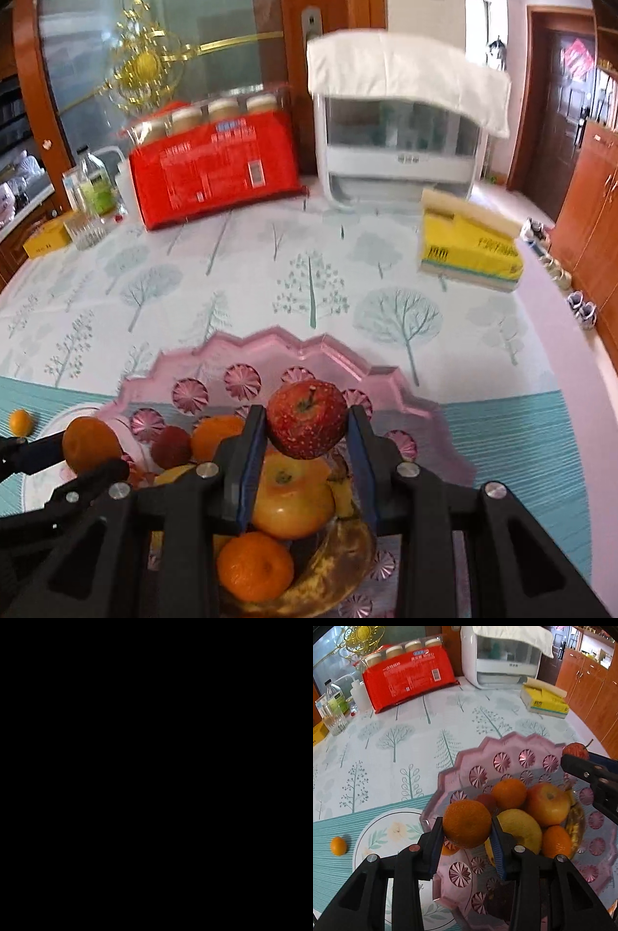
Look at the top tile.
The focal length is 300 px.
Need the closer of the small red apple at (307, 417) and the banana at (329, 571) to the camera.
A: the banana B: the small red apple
B
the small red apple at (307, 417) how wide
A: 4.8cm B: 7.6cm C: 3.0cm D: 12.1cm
C
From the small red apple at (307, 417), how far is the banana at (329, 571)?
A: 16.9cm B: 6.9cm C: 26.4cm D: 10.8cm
D
